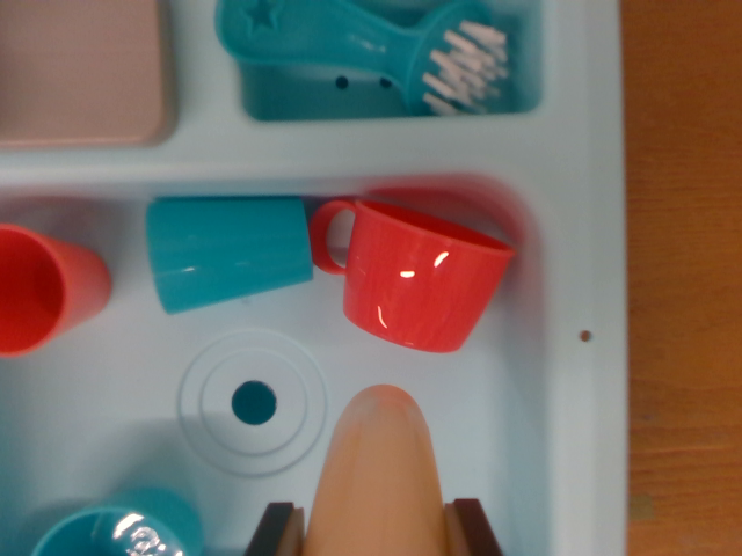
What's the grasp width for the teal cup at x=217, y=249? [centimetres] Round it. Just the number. 3
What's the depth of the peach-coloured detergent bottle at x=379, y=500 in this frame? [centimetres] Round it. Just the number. 13
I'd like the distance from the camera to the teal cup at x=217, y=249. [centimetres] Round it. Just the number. 24
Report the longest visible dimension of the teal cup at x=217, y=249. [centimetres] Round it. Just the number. 5
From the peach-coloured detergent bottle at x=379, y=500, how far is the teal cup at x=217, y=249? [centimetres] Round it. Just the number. 13
